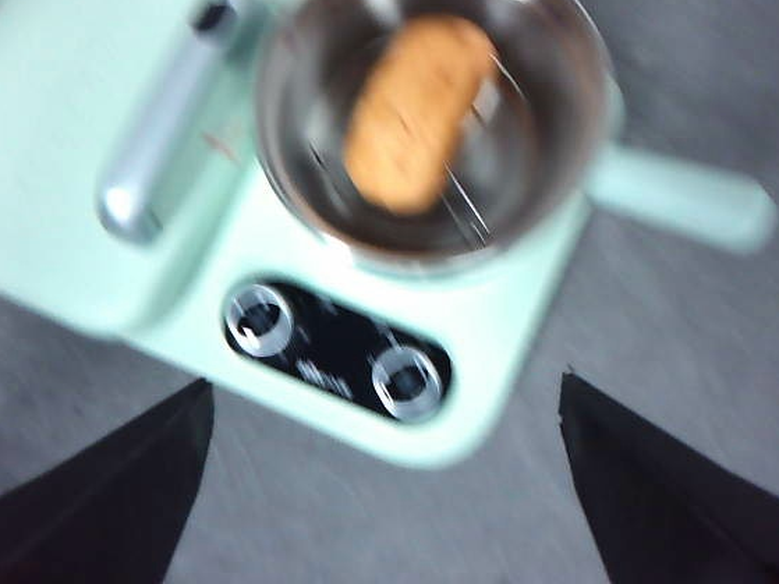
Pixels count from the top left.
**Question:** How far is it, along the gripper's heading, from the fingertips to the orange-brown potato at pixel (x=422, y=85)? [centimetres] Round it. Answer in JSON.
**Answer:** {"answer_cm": 17}

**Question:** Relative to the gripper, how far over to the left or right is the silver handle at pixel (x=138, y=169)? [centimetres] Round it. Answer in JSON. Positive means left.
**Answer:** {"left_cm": 11}

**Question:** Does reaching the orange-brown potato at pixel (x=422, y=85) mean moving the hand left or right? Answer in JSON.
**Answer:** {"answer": "right"}

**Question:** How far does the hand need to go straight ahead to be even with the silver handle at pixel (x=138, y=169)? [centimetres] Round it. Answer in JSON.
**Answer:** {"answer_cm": 18}

